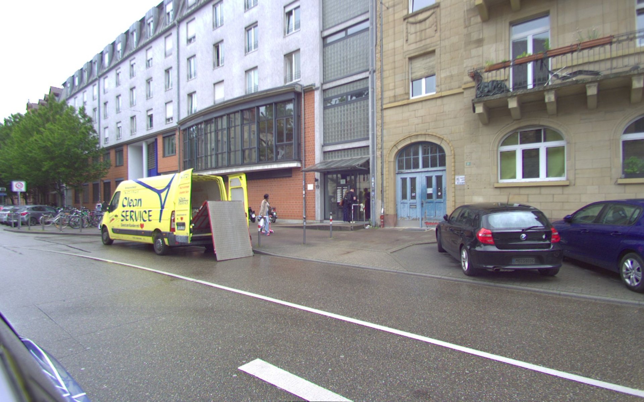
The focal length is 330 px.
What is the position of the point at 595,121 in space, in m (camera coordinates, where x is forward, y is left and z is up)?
(10.22, -8.51, 2.33)

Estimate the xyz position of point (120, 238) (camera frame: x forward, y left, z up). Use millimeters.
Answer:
(11933, 6996, -1329)

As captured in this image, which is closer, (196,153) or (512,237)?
(512,237)

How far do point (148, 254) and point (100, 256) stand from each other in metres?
1.32

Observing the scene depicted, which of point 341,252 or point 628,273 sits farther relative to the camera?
point 341,252

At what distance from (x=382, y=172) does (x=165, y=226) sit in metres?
9.48

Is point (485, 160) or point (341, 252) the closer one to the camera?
point (341, 252)

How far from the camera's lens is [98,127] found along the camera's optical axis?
1549 inches

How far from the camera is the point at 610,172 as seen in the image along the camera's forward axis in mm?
10003

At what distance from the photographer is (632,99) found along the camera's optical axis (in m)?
9.66

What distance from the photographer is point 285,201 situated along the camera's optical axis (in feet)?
63.5

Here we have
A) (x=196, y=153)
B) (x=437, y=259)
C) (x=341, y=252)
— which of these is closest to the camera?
(x=437, y=259)

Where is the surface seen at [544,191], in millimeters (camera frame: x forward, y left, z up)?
(11068, -7517, 268)

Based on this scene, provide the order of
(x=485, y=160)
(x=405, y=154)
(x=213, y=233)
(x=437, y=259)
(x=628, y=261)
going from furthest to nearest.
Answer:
(x=405, y=154) > (x=485, y=160) > (x=213, y=233) > (x=437, y=259) > (x=628, y=261)

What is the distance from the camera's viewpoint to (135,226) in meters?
11.2

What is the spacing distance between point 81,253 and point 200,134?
16.1 metres

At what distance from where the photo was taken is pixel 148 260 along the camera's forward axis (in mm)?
10548

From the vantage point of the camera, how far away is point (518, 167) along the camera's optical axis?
1174cm

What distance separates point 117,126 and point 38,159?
768 cm

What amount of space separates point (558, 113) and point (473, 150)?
2758 mm

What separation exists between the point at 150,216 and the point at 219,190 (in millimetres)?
2248

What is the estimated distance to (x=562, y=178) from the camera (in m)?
10.9

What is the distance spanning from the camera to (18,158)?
34.5 m
